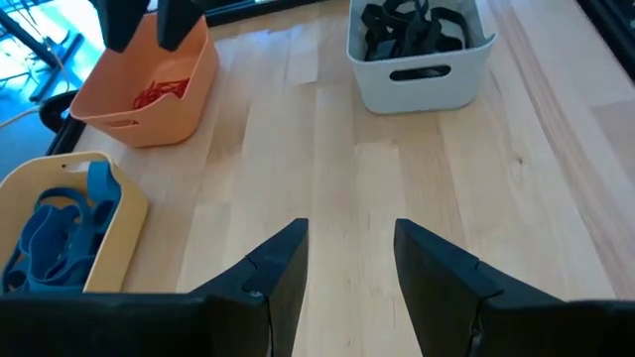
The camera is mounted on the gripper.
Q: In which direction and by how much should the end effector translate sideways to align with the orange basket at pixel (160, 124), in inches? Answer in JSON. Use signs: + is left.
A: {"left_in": 8.2}
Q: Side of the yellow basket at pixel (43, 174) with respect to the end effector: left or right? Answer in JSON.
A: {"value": "left"}
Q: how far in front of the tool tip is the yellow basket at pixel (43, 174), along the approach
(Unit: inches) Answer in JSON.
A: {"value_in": 9.9}
